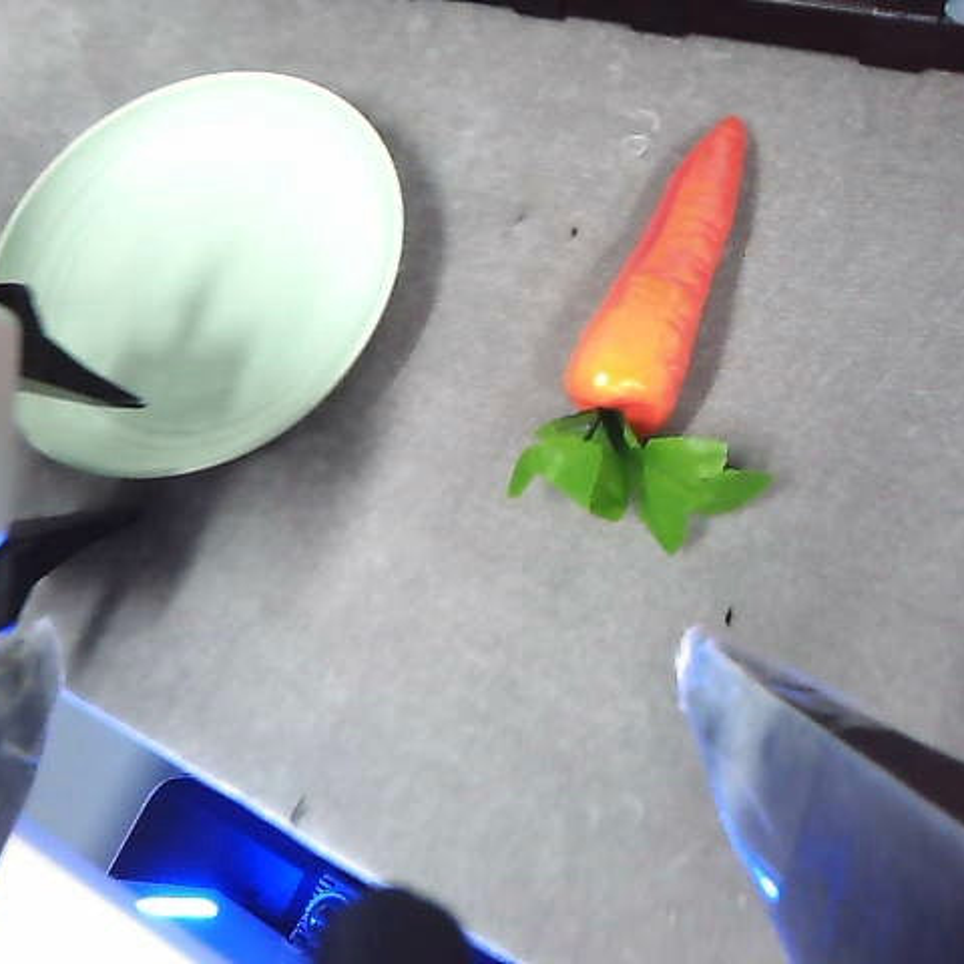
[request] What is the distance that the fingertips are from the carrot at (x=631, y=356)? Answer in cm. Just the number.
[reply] 20.6
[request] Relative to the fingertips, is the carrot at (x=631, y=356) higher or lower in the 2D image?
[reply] Higher
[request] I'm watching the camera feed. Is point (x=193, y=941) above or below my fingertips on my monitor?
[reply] Below
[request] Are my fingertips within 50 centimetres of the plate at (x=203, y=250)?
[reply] Yes
